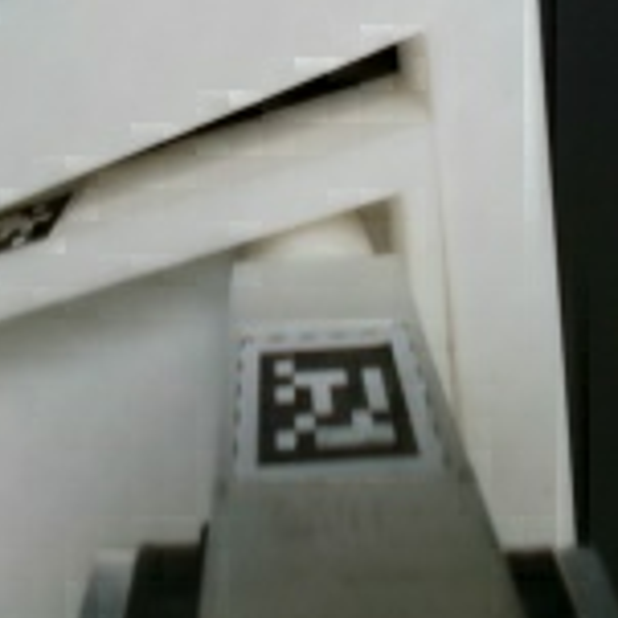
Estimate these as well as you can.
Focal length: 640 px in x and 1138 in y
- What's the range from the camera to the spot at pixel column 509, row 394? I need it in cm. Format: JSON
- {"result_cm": 12.4}
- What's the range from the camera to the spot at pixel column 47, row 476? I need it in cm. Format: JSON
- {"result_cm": 14.8}
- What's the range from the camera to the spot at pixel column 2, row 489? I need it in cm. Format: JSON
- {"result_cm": 14.8}
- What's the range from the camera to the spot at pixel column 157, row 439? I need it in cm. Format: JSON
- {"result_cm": 14.8}
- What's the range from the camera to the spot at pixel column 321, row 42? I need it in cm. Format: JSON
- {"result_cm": 11.0}
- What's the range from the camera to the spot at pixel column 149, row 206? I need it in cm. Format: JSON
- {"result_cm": 11.3}
